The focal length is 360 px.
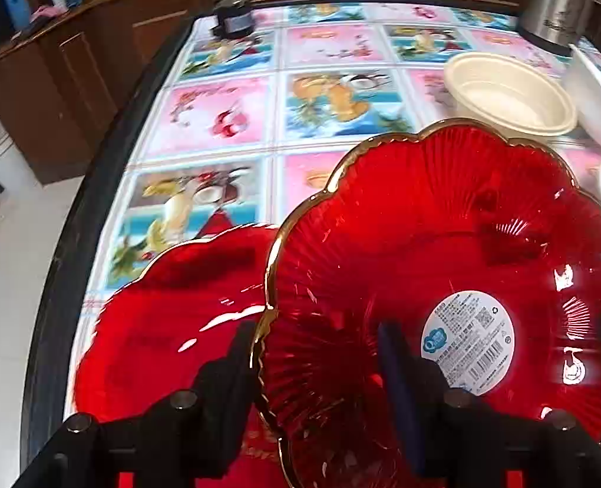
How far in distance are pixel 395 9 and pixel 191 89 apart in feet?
1.259

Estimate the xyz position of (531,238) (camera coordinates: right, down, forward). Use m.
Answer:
(0.104, -0.002, 0.140)

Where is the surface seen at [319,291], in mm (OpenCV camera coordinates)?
(6, 16, 123)

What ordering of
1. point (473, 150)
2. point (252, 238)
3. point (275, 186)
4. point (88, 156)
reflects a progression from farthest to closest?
point (88, 156)
point (275, 186)
point (252, 238)
point (473, 150)

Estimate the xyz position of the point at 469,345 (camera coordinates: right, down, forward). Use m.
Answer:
(0.069, 0.042, 0.132)

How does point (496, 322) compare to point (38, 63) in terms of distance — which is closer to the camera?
point (496, 322)

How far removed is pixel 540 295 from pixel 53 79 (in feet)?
5.107

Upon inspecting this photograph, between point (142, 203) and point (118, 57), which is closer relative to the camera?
point (142, 203)

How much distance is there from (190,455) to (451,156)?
0.438ft

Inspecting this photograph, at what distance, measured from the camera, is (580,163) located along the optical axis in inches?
11.56

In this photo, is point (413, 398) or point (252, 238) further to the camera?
point (252, 238)

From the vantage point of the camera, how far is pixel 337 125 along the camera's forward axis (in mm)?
342

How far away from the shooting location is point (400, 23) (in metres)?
0.485

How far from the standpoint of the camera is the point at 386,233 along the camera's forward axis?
0.443 ft

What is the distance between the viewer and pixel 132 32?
1.105m

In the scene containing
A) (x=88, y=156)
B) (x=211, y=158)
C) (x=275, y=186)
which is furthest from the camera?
(x=88, y=156)

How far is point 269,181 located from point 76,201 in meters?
0.210

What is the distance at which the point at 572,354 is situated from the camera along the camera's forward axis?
127mm

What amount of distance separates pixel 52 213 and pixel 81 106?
499mm

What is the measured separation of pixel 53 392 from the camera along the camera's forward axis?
0.688 ft

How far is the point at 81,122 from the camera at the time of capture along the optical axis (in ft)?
4.142

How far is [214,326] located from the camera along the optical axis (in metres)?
0.232

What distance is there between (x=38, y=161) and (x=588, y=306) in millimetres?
1907
